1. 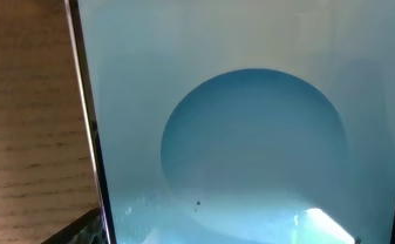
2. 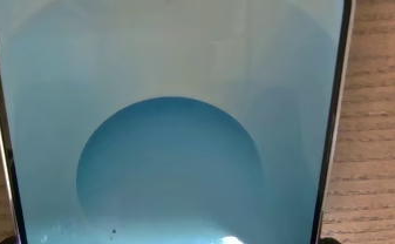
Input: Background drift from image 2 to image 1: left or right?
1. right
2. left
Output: 1
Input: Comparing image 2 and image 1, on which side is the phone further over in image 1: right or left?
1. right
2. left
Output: 1
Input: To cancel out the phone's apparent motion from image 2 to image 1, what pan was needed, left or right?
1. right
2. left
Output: 1
